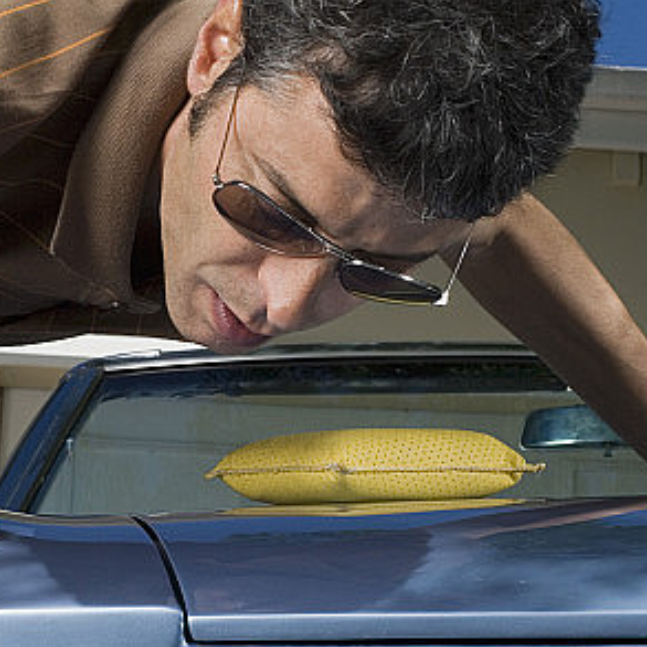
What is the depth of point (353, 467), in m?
1.68
